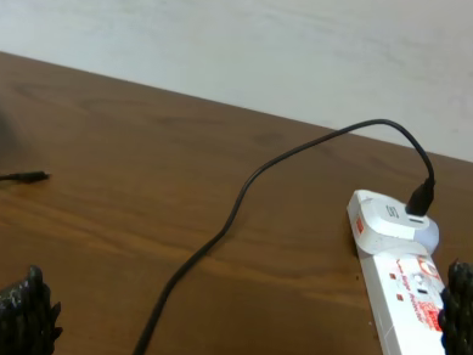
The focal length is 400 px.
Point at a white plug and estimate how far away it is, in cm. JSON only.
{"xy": [397, 236], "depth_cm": 33.9}
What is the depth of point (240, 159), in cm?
48.4
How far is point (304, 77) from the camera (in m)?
0.586
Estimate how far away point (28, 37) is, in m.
0.590
